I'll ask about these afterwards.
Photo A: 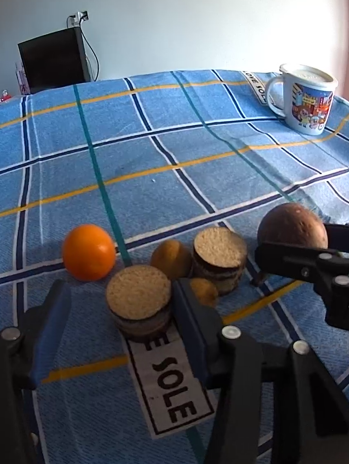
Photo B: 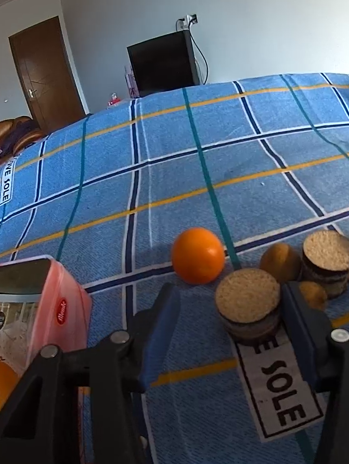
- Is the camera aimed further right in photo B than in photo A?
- No
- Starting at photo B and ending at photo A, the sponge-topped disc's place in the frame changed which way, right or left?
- Left
